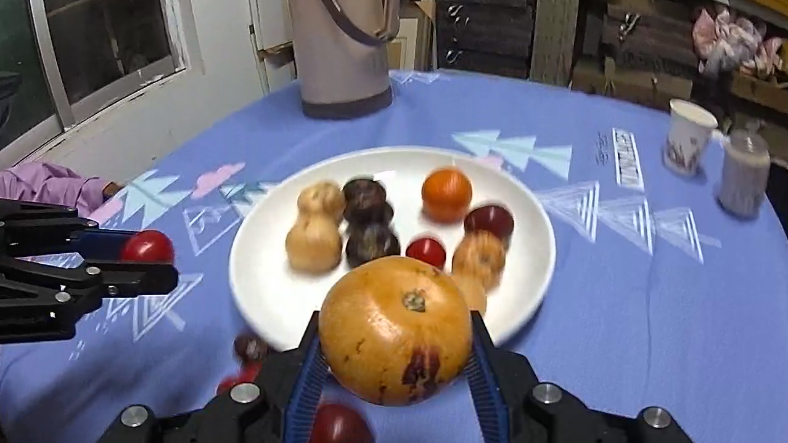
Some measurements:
toward the beige thermos jug near (341, 2), the camera-relative depth direction for the larger yellow-orange fruit near (394, 337): farther
Since the larger yellow-orange fruit near (394, 337) won't move, the paper cup near (689, 137) must go to the left in the image to meet it.
the depth move for the paper cup near (689, 137) to reach the larger yellow-orange fruit near (394, 337), relative to the camera, is closer
The paper cup near (689, 137), when compared with the beige thermos jug near (341, 2) in the photo, sits on the right.
